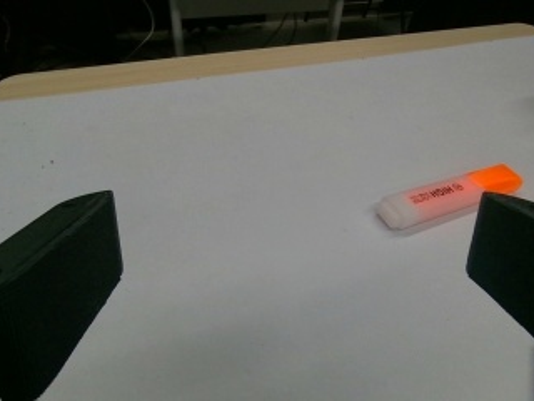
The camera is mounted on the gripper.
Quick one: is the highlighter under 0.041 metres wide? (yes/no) yes
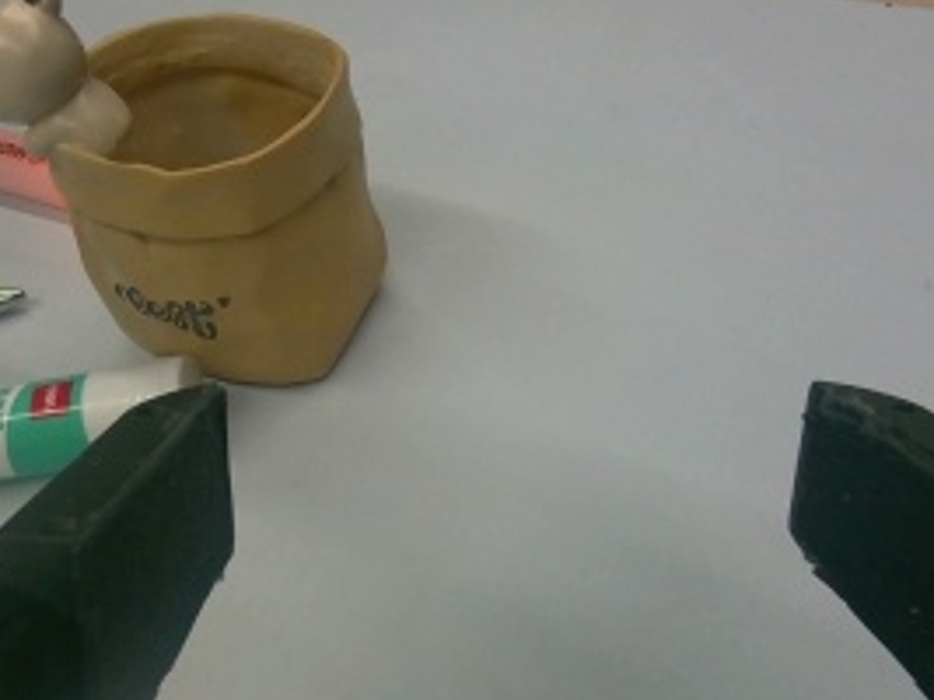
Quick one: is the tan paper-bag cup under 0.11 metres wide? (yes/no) yes
